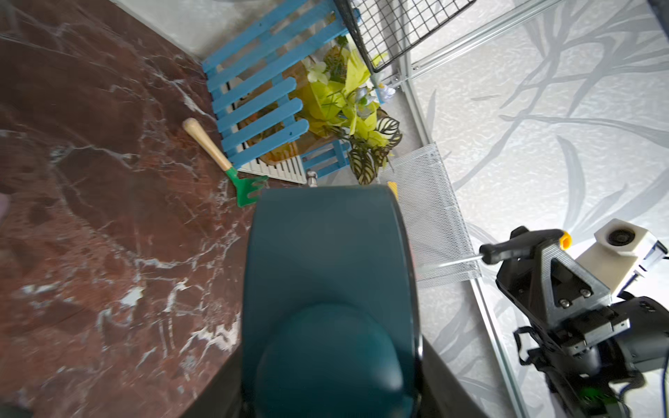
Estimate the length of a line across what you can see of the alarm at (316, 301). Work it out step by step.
Real size ~ 5.2 cm
Edges: (243, 301), (417, 301)
Size in the image = 417 - 243 = 174 px
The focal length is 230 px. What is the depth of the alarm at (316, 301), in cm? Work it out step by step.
Distance = focal length * real size / size in the image = 230 * 5.2 / 174 = 6.9 cm
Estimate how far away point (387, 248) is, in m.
0.074
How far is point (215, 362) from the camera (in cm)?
29.5
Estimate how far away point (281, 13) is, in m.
0.393
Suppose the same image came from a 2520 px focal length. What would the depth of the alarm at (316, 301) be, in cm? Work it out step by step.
Distance = focal length * real size / size in the image = 2520 * 5.2 / 174 = 75.3 cm
